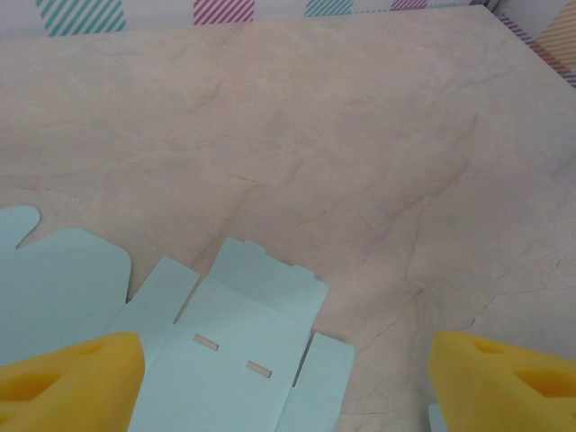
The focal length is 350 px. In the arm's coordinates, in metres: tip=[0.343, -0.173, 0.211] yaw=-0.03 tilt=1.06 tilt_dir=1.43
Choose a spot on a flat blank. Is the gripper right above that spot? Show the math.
Flat blank: at (235, 342)
Going straight down, the gripper lands at: (230, 414)
Error right in the image ≈ -0.001 m
Error up in the image ≈ 0.050 m
Image right, in the arm's axes = (cos(yaw), sin(yaw)) = (cos(-0.03), sin(-0.03)) = (1.000, -0.030)
Image up, in the arm's axes = (-sin(yaw), cos(yaw)) = (0.030, 1.000)
Move = error right × image right + error up × image up = -0.001 × (1.000, -0.030) + 0.050 × (0.030, 1.000) = (0.001, 0.050) m
Goal = tip + move = (0.343, -0.173) + (0.001, 0.050) = (0.344, -0.123) m
Distance to move = √(0.001² + 0.050²) = 0.050 m
Lined up (within 0.02 m)? 0.050 ≥ 0.02, so no
